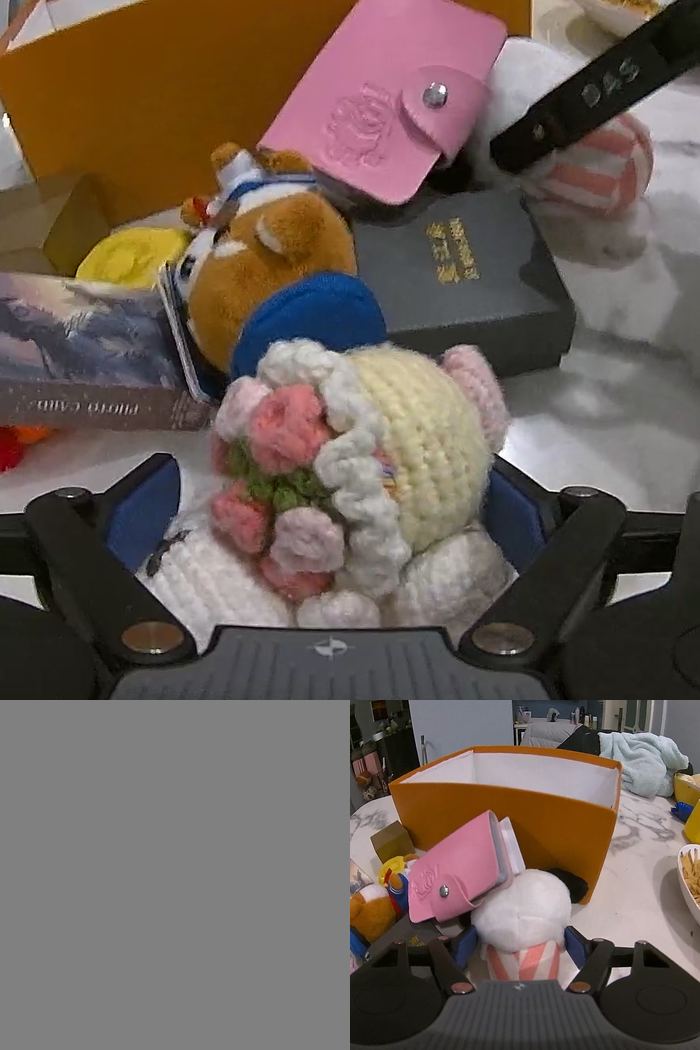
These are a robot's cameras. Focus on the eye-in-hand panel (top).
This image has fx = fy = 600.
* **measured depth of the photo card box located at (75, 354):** 177 mm.
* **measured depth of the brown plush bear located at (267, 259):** 166 mm.
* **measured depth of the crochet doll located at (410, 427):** 128 mm.
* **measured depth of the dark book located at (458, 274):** 199 mm.
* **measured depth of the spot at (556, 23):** 452 mm.
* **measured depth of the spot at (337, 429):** 126 mm.
